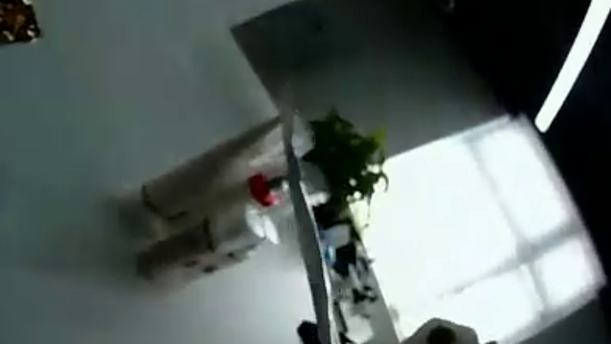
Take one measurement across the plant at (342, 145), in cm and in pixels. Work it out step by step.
Real size ~ 32.8 cm
Edges: (331, 111), (361, 200)
Apparent size = sqrt((361 - 331)**2 + (200 - 111)**2) = 94 px
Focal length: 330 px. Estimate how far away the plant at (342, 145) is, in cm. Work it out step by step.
Distance from the camera = focal length * real size / apparent size = 330 * 32.8 / 94 = 115.1 cm
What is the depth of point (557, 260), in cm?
198.1
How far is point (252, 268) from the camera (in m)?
0.53
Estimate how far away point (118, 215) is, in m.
0.26
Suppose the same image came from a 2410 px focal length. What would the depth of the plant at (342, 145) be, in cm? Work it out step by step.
Distance from the camera = focal length * real size / apparent size = 2410 * 32.8 / 94 = 840.9 cm
